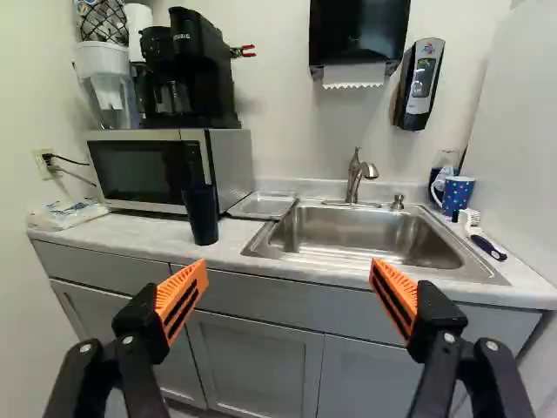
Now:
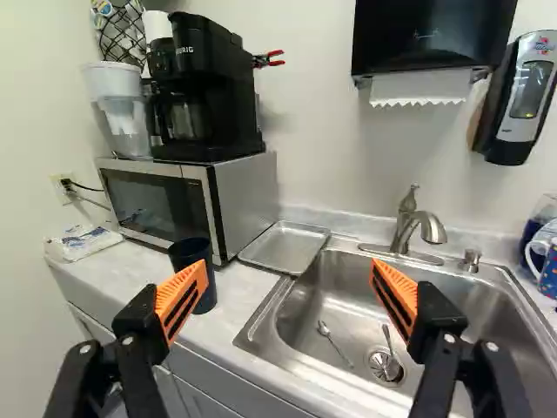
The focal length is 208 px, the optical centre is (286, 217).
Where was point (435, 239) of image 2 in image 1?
[371, 175]
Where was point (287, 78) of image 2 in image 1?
[256, 70]
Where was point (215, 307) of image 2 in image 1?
[217, 241]
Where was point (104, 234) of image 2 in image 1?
[87, 208]
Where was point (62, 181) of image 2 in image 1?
[43, 156]
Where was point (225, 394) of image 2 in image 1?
[235, 301]
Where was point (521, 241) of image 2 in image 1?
[428, 184]
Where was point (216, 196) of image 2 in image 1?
[211, 155]
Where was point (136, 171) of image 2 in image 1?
[130, 140]
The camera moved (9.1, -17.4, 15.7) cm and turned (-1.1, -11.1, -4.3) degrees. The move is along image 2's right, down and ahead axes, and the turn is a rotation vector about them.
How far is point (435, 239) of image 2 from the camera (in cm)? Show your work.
In image 1: (371, 175)
Lens distortion: small
With the camera's turn undone = (371, 175) rotated by (1.1, 11.1, 4.3) degrees = (427, 175)
Disparity in y = 175 - 239 = -64 px
Pixels from centre = 175 - 217 = -42 px
Depth = (focal length · move down - pixels from centre · move ahead) / disparity = (208 · (-17.4) - (-42) · 15.7) / (-64) = (-3619.2 - (-659.4)) / (-64) = -2959.8 / (-64) = 46.2 cm
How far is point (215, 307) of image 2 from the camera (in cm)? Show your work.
In image 1: (217, 241)
Lens distortion: small
With the camera's turn undone = (217, 241) rotated by (1.1, 11.1, 4.3) degrees = (258, 232)
Disparity in y = 232 - 307 = -75 px
Pixels from centre = 232 - 217 = 15 px
Depth = (focal length · move down - pixels from centre · move ahead) / disparity = (208 · (-17.4) - 15 · 15.7) / (-75) = (-3619.2 - 235.5) / (-75) = -3854.7 / (-75) = 51.4 cm
